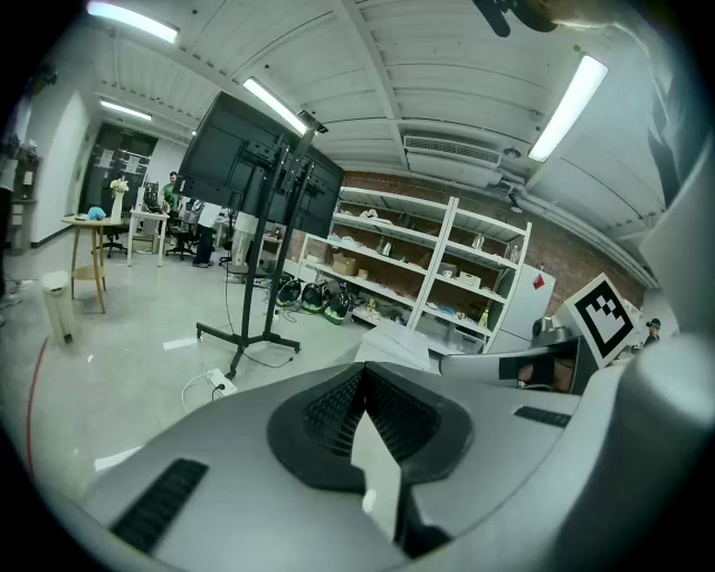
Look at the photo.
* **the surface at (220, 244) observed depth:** 2.87 metres
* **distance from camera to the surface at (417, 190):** 2.61 metres
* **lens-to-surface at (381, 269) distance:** 2.90 metres
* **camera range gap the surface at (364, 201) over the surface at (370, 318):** 0.53 metres
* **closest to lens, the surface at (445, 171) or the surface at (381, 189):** the surface at (445, 171)
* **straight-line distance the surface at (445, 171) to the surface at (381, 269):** 1.89 metres
